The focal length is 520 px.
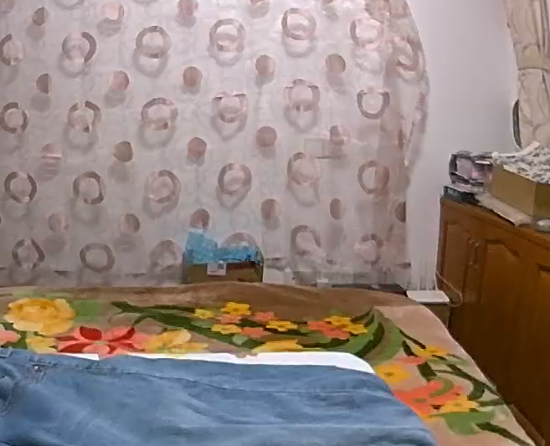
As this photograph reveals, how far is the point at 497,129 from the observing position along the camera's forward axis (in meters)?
2.270

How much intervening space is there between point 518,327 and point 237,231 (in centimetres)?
119.9

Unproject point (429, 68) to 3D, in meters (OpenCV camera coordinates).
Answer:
(0.706, -0.691, 2.223)

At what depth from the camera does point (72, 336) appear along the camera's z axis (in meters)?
1.151

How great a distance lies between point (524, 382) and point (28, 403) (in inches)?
63.68

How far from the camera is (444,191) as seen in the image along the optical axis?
229.8 cm

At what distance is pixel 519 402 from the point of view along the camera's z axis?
1.539 metres

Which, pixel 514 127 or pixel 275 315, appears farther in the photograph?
pixel 514 127

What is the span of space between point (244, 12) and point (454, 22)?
94.7cm

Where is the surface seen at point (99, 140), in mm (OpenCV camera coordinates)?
(-726, -362, 2144)

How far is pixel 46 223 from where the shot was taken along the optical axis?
7.113 ft

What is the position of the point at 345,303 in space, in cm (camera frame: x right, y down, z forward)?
(20.7, 22.4, 151.5)

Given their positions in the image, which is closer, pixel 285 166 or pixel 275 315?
pixel 275 315

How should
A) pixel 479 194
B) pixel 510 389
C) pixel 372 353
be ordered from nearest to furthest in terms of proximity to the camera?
1. pixel 372 353
2. pixel 510 389
3. pixel 479 194

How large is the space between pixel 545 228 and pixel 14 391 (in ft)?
5.546

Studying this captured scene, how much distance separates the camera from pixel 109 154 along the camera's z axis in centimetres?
215.4

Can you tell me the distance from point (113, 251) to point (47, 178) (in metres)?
0.436

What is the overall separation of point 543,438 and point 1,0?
2.638 m

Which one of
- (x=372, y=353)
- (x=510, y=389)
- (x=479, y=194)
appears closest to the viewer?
(x=372, y=353)

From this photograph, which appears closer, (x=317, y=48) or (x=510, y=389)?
(x=510, y=389)

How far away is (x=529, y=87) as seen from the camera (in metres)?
1.984

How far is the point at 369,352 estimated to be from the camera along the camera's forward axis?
45.34 inches

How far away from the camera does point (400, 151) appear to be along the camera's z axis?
224.1cm
